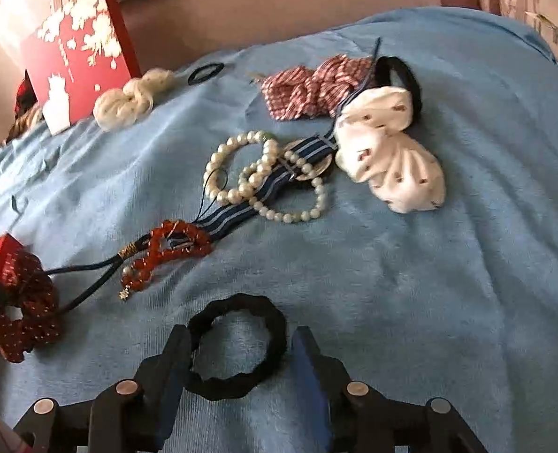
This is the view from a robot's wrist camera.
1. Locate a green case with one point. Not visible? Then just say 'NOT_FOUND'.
NOT_FOUND
